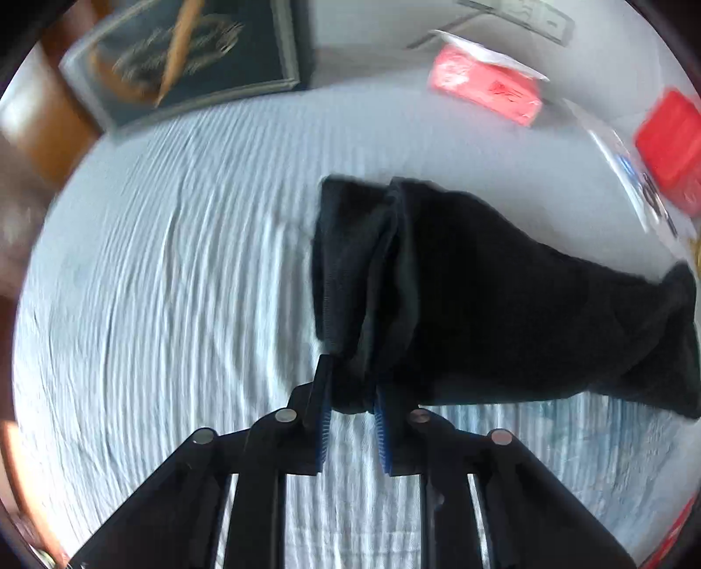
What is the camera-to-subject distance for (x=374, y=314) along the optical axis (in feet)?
0.382

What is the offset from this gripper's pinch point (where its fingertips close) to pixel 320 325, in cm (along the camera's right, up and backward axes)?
(-1.5, 1.8, -1.0)

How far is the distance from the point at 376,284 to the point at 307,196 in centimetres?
9.1

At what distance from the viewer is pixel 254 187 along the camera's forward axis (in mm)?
175

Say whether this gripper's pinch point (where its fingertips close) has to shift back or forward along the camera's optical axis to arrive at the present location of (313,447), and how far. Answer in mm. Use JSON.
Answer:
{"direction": "back", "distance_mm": 60}

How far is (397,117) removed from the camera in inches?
8.04

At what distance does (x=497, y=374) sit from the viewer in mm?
118

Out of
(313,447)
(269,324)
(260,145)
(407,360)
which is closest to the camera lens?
(313,447)

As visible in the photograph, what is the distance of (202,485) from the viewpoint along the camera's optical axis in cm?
4.9

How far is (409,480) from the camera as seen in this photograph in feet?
0.381

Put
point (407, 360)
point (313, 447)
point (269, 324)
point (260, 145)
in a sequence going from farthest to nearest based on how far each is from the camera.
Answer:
1. point (260, 145)
2. point (269, 324)
3. point (407, 360)
4. point (313, 447)

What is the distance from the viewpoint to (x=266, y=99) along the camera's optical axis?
21.8 cm

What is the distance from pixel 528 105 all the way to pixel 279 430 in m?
0.343

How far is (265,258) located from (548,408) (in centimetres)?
20.3

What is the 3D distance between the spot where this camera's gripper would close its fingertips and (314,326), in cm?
2.9

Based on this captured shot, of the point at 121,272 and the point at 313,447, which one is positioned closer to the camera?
the point at 313,447

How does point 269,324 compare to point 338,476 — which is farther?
point 269,324

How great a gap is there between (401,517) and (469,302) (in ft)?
0.404

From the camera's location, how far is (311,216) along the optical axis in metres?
0.166

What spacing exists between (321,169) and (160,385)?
183 mm

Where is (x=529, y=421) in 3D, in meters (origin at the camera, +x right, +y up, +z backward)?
(0.109, -0.077, -0.124)

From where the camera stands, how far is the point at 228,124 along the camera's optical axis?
8.05 inches

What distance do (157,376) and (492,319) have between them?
0.647 feet

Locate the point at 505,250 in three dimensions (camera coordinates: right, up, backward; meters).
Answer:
(0.088, 0.025, -0.133)

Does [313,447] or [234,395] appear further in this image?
[234,395]

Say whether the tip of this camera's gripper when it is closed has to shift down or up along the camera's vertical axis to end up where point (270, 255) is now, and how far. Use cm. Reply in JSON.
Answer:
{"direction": "up", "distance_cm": 5.8}

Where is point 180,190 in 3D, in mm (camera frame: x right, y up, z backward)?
(-139, 86, -178)
